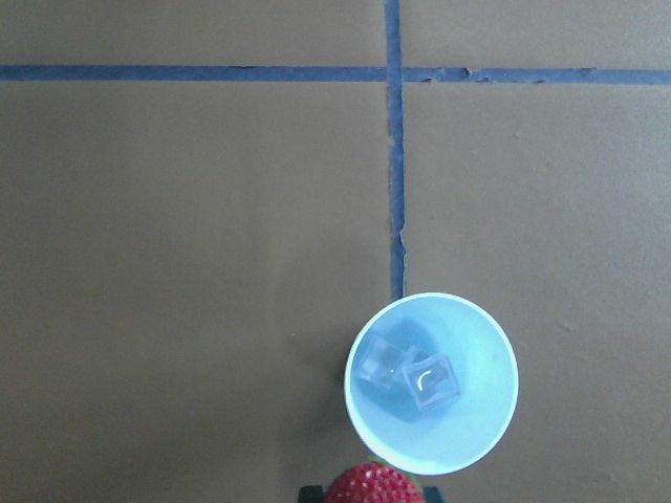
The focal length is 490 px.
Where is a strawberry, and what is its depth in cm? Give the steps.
Pixel: (369, 482)
Edge pixels: (332, 482), (412, 482)
Size in pixels = 412 − 332 = 80 px
Physical size ≈ 2.4 cm
Distance = focal length × physical size ÷ size in pixels = 490 × 2.4 ÷ 80 = 14.7 cm
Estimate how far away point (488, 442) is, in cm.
21.7
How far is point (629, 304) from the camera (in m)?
0.310
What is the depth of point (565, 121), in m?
0.319
